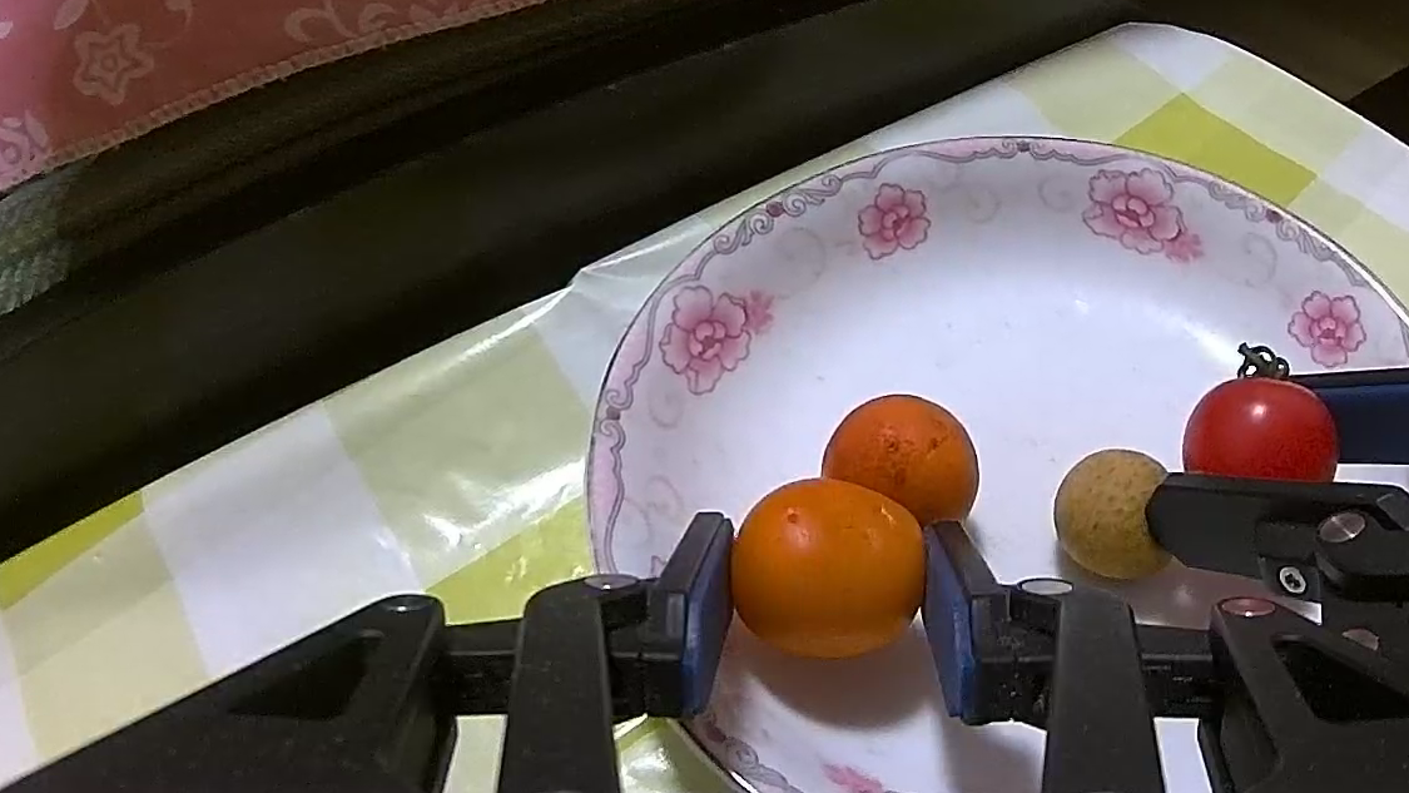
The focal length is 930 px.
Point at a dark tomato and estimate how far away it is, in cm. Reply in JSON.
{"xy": [1249, 427], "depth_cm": 15.6}
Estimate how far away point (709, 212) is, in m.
0.249
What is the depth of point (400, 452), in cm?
19.8
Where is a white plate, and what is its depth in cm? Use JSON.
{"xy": [1061, 292], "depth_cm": 22.6}
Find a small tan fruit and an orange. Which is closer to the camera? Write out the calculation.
Small tan fruit: pixel (1104, 495), depth ≈ 16.6 cm
Orange: pixel (824, 558), depth ≈ 13.6 cm
Compare the depths: 13.6 < 16.6
Answer: orange
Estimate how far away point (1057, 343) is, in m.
0.217
